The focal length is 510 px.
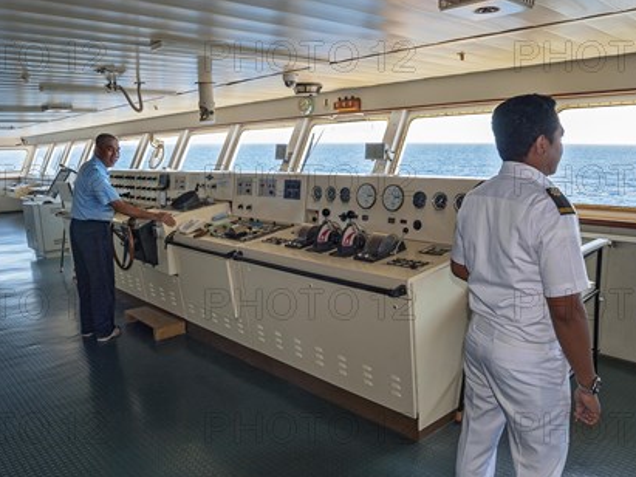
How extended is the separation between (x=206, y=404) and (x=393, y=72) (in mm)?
3196

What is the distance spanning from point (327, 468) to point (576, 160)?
10.4 feet

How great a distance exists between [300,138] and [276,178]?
2630mm

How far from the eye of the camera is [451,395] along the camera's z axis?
2.68 meters

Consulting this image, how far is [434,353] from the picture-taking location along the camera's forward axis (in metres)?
2.49

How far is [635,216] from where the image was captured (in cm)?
350

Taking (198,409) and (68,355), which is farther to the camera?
(68,355)

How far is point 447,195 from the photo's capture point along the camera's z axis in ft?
9.07

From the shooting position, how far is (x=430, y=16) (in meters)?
2.74

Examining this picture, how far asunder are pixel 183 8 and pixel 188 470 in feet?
7.34

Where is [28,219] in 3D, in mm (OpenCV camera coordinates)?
(-4144, -270, 7733)

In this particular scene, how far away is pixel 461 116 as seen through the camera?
15.9 feet

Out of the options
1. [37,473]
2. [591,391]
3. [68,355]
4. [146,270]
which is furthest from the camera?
[146,270]

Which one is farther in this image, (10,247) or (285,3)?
(10,247)

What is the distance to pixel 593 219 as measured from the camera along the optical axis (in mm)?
3507

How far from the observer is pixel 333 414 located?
9.32 ft

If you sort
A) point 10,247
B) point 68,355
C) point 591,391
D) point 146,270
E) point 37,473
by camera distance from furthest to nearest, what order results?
point 10,247 → point 146,270 → point 68,355 → point 37,473 → point 591,391

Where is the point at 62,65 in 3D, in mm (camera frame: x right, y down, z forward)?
(-1987, -1348, 4221)

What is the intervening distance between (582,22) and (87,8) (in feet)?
8.48

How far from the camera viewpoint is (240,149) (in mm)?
7741

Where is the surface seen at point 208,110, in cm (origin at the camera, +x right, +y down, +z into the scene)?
(-90, -105, 436)

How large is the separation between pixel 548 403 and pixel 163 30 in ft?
9.31

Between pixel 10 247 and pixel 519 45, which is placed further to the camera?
pixel 10 247
